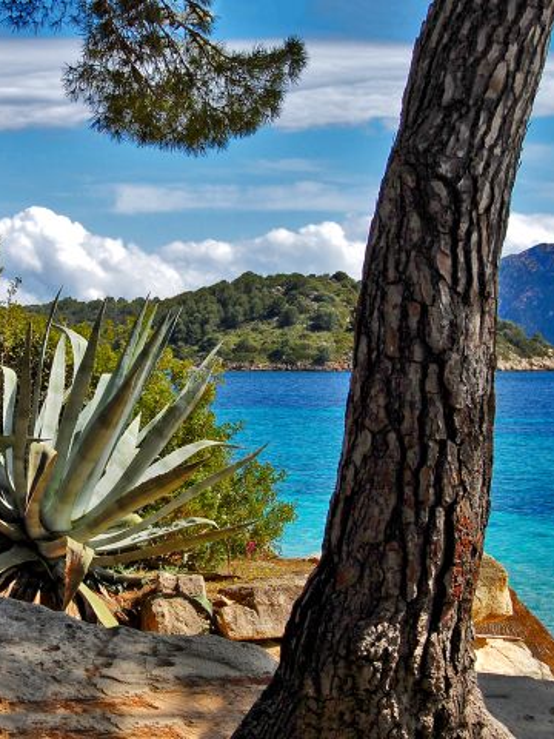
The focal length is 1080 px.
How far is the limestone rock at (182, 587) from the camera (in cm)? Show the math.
Edge pixels: (157, 585), (206, 587)
Real size ~ 25.3 cm
Size in pixels = sqrt((206 - 157)**2 + (587 - 585)**2) = 49 px
Distance = focal length * real size / size in pixels = 1080 * 25.3 / 49 = 557.6 cm
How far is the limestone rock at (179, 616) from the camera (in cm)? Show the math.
Edge pixels: (140, 619), (210, 622)
Real size ~ 34.9 cm
Size in pixels = sqrt((210 - 140)**2 + (622 - 619)**2) = 70 px
Distance = focal length * real size / size in pixels = 1080 * 34.9 / 70 = 538.5 cm
